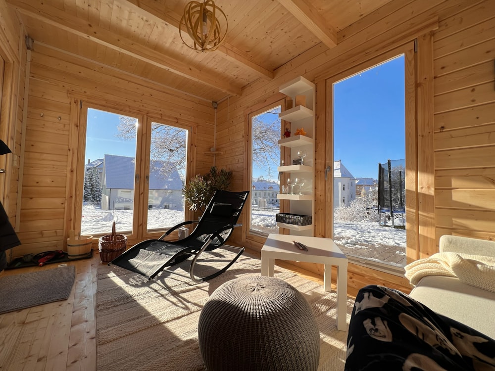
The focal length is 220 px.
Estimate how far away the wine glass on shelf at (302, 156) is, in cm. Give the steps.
Edges: (301, 150), (303, 164)
Physical size ≈ 20.2 cm
Apparent size = √((303 - 301)² + (164 - 150)²) = 14 px
Distance = focal length · physical size / apparent size = 220 · 20.2 / 14 = 317.4 cm
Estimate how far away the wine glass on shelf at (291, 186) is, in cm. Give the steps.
Edges: (289, 178), (291, 194)
Physical size ≈ 23.2 cm
Apparent size = √((291 - 289)² + (194 - 178)²) = 16 px
Distance = focal length · physical size / apparent size = 220 · 23.2 / 16 = 319.0 cm
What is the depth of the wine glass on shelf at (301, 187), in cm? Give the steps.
Edges: (302, 178), (300, 195)
Physical size ≈ 23.6 cm
Apparent size = √((302 - 300)² + (195 - 178)²) = 17 px
Distance = focal length · physical size / apparent size = 220 · 23.6 / 17 = 305.4 cm
